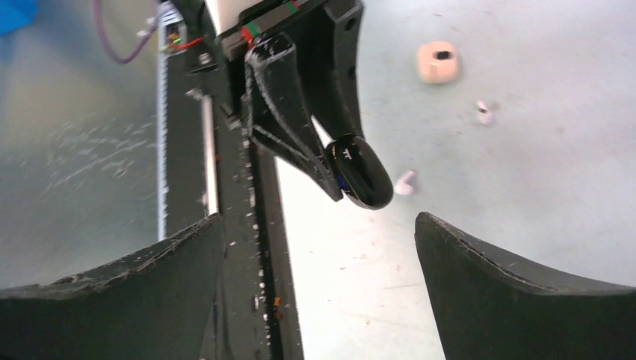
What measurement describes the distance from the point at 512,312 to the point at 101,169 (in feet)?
1.712

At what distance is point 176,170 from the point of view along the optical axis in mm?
427

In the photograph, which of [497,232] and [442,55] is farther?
[442,55]

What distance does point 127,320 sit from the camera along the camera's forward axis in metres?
0.075

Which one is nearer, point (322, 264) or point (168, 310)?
point (168, 310)

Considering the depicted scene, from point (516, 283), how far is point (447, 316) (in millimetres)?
46

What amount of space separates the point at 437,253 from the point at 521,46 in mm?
387

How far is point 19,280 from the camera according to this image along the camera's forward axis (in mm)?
423

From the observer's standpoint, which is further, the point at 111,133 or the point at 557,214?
the point at 111,133

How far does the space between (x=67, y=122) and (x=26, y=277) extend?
0.756 feet

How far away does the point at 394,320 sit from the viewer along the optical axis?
0.323 metres

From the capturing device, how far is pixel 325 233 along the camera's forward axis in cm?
36.5

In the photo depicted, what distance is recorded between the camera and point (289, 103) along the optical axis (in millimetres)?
175

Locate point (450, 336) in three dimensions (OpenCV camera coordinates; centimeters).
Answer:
(4.4, 5.3, 11.0)

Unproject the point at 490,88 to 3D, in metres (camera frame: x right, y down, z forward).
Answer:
(0.201, -0.108, 0.380)

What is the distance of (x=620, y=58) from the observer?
36.1 centimetres

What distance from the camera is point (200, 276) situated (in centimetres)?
11.7

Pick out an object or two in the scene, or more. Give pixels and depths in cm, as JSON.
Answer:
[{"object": "case", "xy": [361, 170], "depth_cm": 19.8}]
